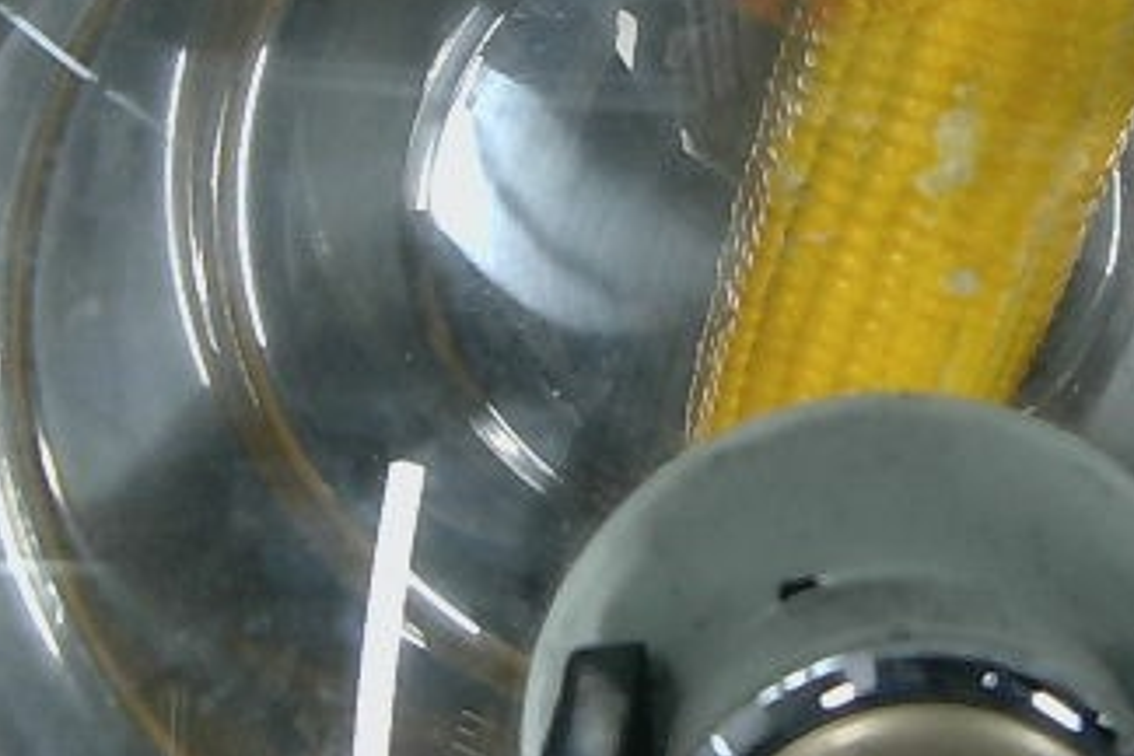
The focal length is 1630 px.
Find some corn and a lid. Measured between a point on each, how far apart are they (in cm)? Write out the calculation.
Corn: pixel (974, 43), depth ≈ 22.6 cm
Lid: pixel (323, 103), depth ≈ 24.8 cm
Difference across the image ≈ 9.7 cm
Depth difference = 24.8 − 22.6 = 2.2 cm
Distance = √(difference across the image² + depth difference²) = √(9.7² + 2.2²) = 9.9 cm
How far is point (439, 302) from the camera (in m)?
0.272
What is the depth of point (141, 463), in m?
0.229
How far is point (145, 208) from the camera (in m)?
0.224
